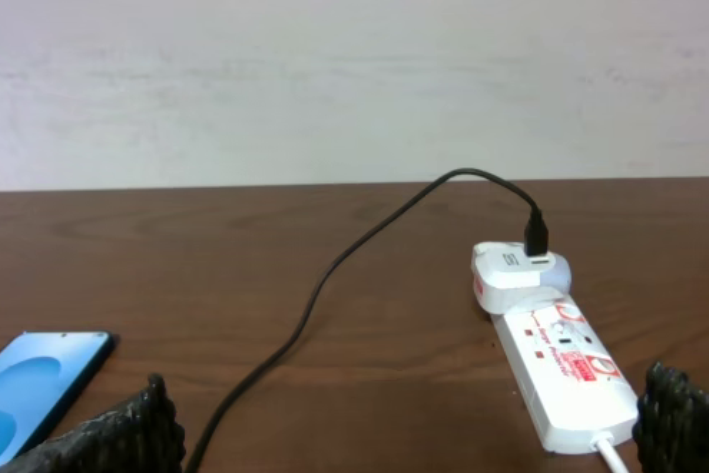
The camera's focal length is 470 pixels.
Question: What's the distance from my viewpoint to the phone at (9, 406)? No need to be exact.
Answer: around 0.29 m

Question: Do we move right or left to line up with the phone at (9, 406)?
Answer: left

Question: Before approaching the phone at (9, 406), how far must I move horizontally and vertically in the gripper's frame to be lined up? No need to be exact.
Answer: left 0.25 m, then down 0.14 m

